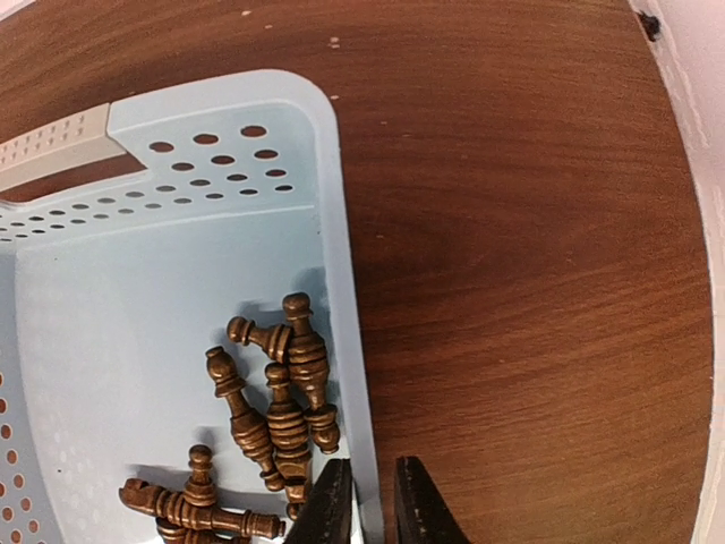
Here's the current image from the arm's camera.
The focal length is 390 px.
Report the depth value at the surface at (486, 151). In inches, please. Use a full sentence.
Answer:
Measured from the camera, the surface at (486, 151) is 6.9 in away.
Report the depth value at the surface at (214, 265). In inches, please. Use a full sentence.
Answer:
Measured from the camera, the surface at (214, 265) is 6.4 in away.
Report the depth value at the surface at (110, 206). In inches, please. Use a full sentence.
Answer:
Measured from the camera, the surface at (110, 206) is 5.2 in away.
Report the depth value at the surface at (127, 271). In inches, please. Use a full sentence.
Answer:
Measured from the camera, the surface at (127, 271) is 6.3 in away.
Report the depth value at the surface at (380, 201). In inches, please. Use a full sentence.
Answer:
Measured from the camera, the surface at (380, 201) is 6.8 in away.
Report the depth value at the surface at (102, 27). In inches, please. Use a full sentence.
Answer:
Measured from the camera, the surface at (102, 27) is 7.0 in away.
